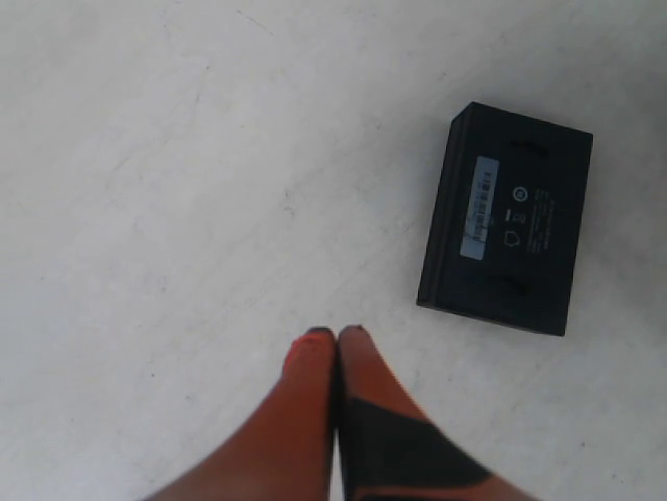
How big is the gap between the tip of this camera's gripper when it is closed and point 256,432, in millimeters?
47

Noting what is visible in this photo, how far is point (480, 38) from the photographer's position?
231mm

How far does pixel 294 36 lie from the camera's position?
22.1 centimetres

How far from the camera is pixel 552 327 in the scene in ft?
0.64

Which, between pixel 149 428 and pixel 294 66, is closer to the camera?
pixel 149 428

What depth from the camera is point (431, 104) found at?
0.22 m

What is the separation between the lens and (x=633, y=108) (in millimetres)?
235

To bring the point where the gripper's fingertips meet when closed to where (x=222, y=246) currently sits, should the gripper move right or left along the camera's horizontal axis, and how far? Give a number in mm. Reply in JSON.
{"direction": "left", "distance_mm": 45}

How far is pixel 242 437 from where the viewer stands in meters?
0.07

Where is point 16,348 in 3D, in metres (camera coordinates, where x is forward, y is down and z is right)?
(0.191, 0.044, -0.116)

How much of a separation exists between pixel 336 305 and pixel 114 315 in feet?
0.28

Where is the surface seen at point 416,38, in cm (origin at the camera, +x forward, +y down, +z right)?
(22.7, -8.3, 3.7)

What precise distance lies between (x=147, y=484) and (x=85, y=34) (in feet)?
0.58

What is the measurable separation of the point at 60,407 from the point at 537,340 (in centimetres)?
18.8

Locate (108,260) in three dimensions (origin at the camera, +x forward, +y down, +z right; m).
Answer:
(0.199, 0.013, -0.086)

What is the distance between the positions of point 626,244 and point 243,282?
0.17 m

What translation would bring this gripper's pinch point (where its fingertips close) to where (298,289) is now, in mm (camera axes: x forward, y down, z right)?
(87, -7, -15)

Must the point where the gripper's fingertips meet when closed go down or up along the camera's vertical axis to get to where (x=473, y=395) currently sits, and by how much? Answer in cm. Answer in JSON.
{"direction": "down", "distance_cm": 3.6}

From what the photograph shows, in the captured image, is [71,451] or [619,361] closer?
[71,451]

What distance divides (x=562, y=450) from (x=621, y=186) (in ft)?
0.38

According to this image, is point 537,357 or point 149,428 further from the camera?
point 537,357

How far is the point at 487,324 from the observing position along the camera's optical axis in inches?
8.41

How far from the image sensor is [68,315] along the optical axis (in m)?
0.20

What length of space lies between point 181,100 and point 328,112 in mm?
61

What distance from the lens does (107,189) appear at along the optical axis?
203 mm
